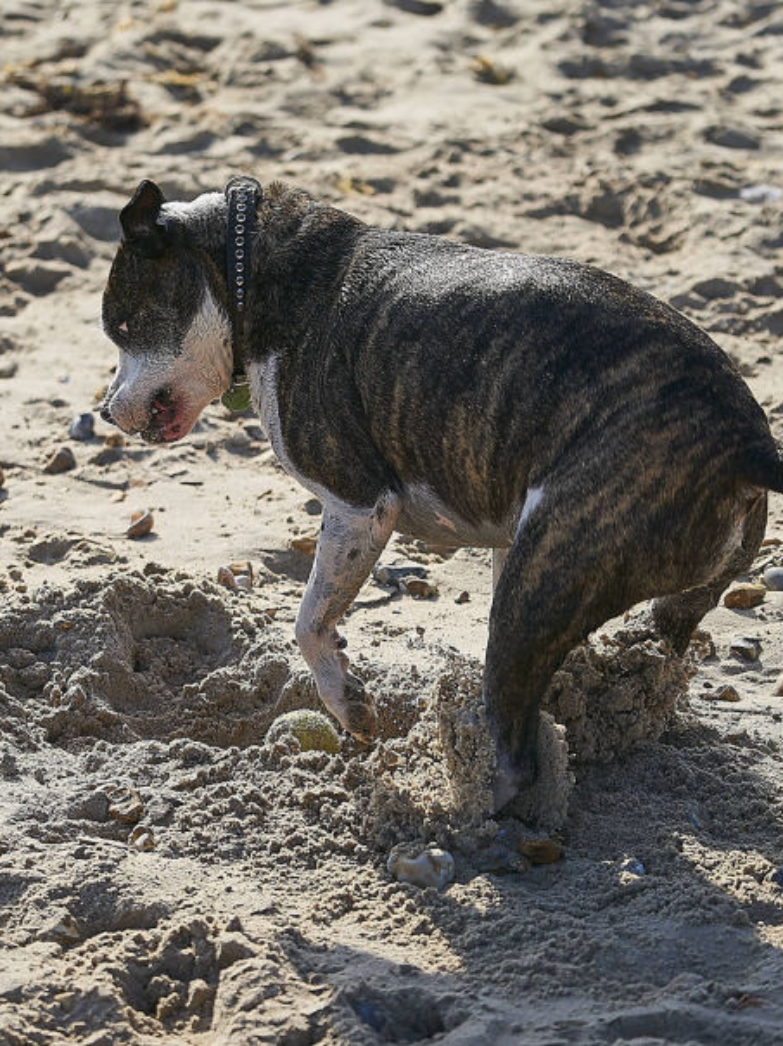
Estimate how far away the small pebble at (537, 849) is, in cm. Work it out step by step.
Edge pixels: (517, 851), (564, 851)
True span ~ 12.6 cm
Apparent span = 564 - 517 = 47 px
Focal length ~ 1730 px
Depth = focal length * true span / apparent span = 1730 * 12.6 / 47 = 463.8 cm
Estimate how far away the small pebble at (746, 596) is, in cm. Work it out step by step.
Edge pixels: (723, 597), (765, 597)
True span ~ 14.3 cm
Apparent span = 765 - 723 = 42 px
Depth = focal length * true span / apparent span = 1730 * 14.3 / 42 = 589.0 cm
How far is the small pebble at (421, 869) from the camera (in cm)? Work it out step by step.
Edge pixels: (386, 862), (455, 868)
True span ~ 18.3 cm
Apparent span = sqrt((455 - 386)**2 + (868 - 862)**2) = 69 px
Depth = focal length * true span / apparent span = 1730 * 18.3 / 69 = 458.8 cm
